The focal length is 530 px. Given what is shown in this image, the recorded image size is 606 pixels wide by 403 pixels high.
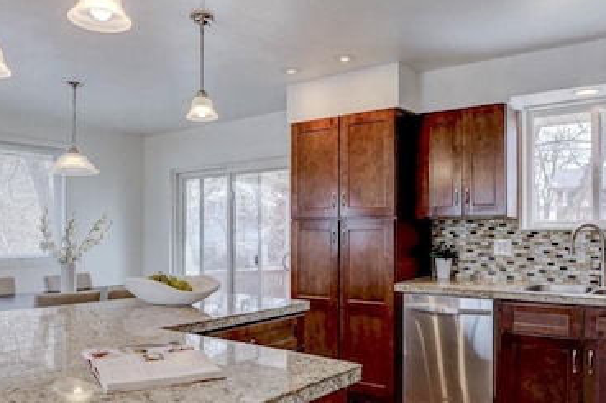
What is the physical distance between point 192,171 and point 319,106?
7.93 ft

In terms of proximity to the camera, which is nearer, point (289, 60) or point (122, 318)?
point (122, 318)

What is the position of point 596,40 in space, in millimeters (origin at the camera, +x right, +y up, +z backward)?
(1828, 990, -3364)

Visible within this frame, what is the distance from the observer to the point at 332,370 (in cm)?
137

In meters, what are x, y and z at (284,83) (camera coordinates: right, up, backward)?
(-0.14, 0.93, -4.35)

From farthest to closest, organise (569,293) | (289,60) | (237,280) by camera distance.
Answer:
(237,280)
(289,60)
(569,293)

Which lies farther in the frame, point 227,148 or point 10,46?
point 227,148

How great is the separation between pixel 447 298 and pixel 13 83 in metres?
3.70

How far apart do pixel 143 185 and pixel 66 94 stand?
2075 millimetres

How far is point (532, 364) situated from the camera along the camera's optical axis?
3.12 metres

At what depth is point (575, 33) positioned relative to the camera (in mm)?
3259

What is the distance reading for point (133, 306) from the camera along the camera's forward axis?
2540 mm

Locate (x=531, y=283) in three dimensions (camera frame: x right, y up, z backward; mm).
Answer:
(1561, -567, -3582)

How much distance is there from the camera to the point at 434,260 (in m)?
4.04

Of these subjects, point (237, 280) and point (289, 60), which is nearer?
point (289, 60)

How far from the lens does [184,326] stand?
2071mm

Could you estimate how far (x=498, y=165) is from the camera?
11.7ft

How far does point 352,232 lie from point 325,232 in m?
0.24

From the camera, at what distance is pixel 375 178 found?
3802 millimetres

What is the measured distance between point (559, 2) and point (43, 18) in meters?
2.78

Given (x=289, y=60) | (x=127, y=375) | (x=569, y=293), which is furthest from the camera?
(x=289, y=60)

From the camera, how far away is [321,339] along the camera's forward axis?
13.0 ft

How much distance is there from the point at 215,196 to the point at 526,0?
12.9 ft
